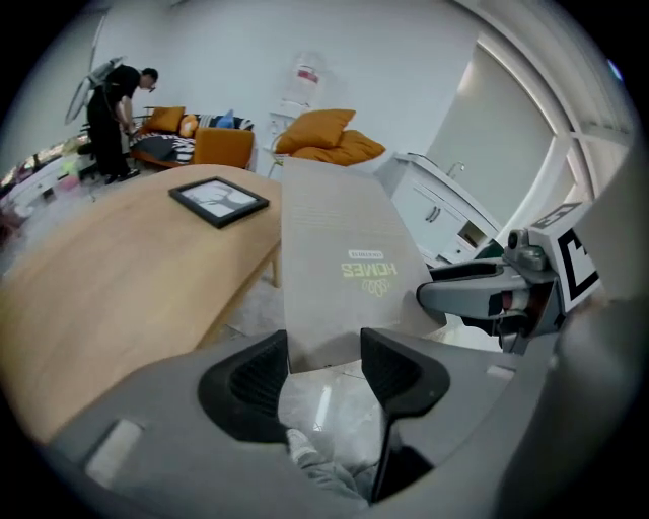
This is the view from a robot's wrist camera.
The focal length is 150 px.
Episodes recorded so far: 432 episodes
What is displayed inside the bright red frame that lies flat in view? The frame is black, not red.
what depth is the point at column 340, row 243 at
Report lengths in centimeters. Approximately 12.3 cm.
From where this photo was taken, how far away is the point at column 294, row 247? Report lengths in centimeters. 11.4 cm from the camera.
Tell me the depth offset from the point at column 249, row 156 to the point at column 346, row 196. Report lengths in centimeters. About -115.6 cm.
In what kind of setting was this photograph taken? An indoor room with white walls
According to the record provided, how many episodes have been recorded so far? 432 episodes
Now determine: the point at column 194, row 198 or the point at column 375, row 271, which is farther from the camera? My answer is the point at column 194, row 198.
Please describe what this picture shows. A gripper with black jaws is near a flat grey item with printed lettering, beside a wooden table holding a framed picture, while a person in dark clothing stands in the background near orange cushions.
